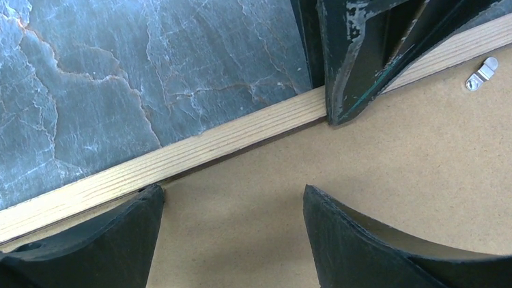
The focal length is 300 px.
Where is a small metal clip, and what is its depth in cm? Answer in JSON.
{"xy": [480, 76], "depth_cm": 16.2}
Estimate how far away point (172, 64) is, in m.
0.17
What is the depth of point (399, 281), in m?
0.06
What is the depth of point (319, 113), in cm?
15.0
